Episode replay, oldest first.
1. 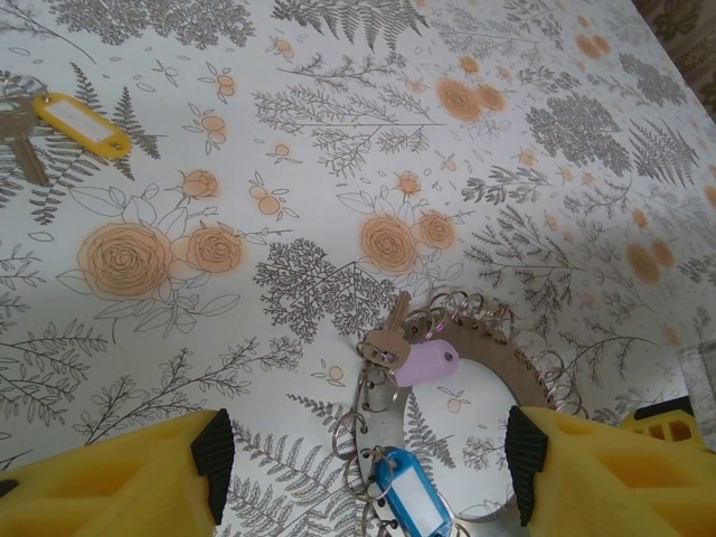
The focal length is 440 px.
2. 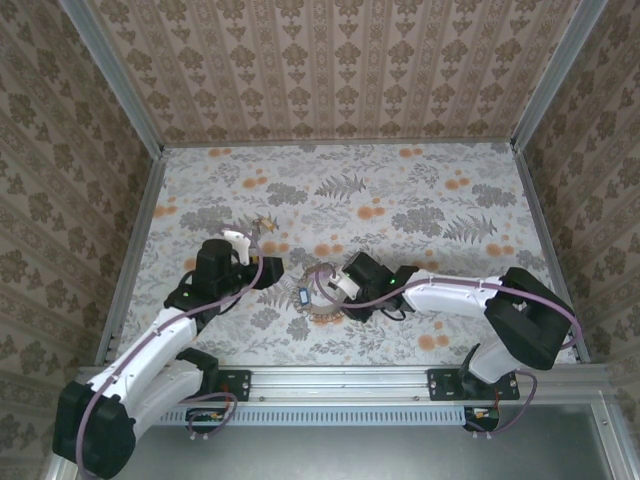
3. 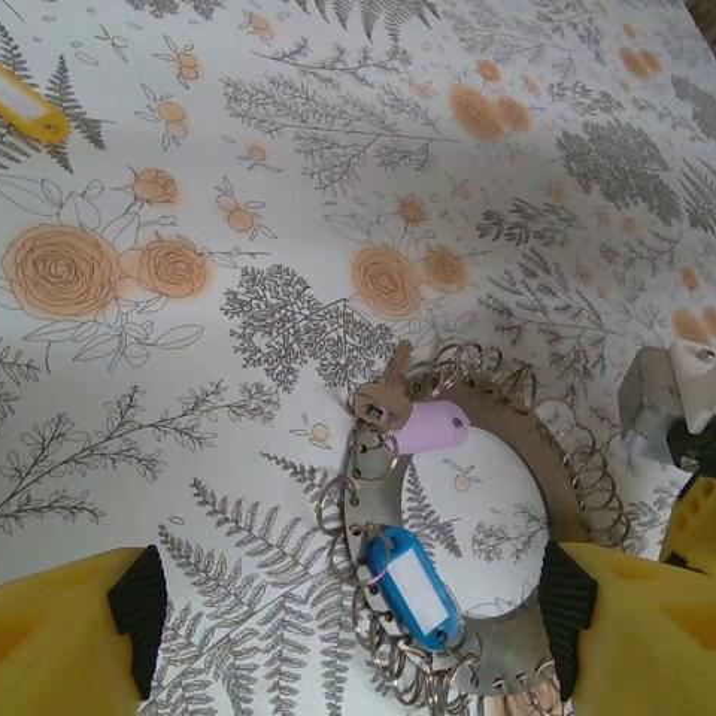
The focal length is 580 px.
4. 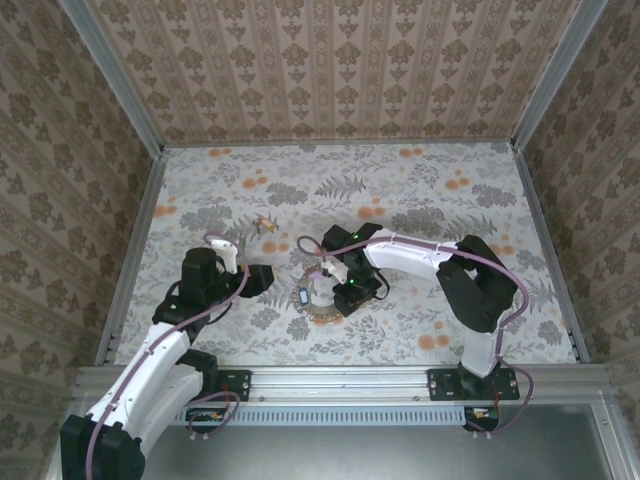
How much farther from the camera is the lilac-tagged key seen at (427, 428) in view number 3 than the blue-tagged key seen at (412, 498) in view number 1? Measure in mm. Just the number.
53

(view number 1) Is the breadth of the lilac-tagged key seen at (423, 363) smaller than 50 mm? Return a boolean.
true

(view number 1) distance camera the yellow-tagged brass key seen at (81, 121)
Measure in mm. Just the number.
221

